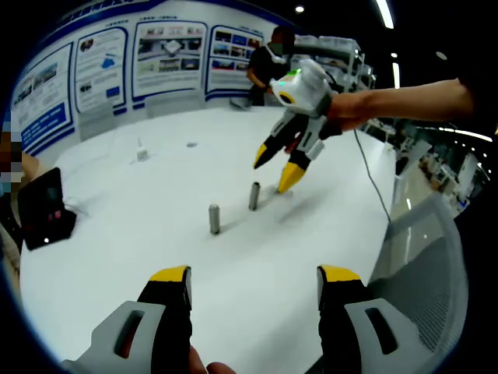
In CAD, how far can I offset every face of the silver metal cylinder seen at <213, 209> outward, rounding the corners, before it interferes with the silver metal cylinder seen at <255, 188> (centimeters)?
Approximately 7.4 centimetres.
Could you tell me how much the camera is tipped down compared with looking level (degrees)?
Approximately 36 degrees.
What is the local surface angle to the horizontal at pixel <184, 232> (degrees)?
Approximately 0 degrees.
